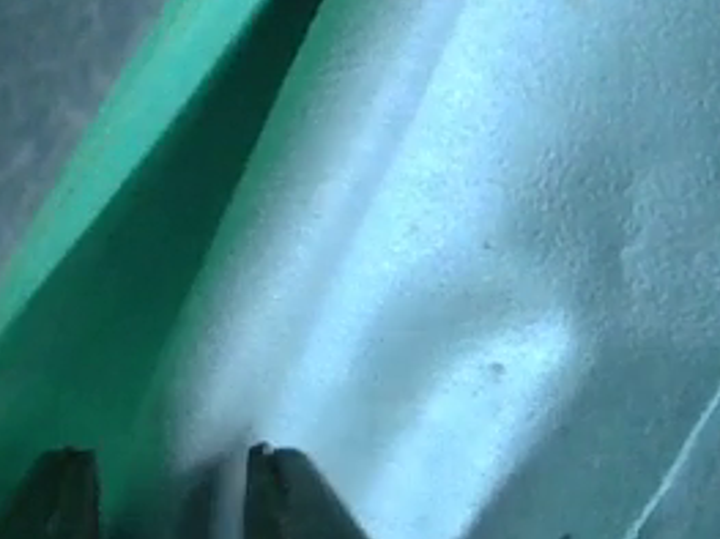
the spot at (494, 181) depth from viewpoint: 5 in
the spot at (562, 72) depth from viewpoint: 5 in
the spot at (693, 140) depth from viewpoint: 5 in
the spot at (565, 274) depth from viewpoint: 5 in
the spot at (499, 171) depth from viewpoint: 5 in
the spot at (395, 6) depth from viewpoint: 5 in
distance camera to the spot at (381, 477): 5 in
